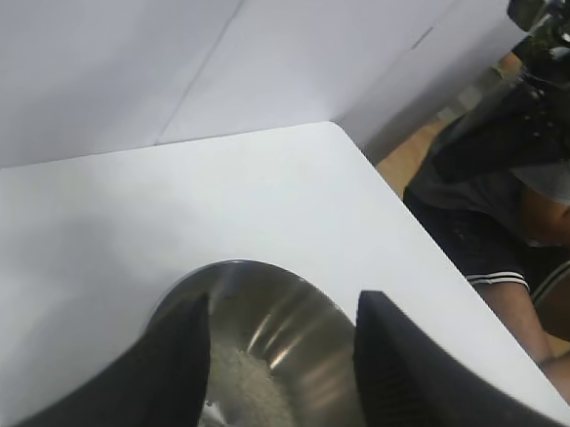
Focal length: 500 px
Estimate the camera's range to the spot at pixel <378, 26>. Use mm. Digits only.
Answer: 669
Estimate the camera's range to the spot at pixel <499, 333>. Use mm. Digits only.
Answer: 755
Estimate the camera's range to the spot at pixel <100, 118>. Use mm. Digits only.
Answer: 484
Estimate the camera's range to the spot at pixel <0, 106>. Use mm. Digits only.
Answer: 399
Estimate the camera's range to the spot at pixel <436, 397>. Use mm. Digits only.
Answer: 76
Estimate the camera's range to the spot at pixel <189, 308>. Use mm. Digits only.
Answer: 108
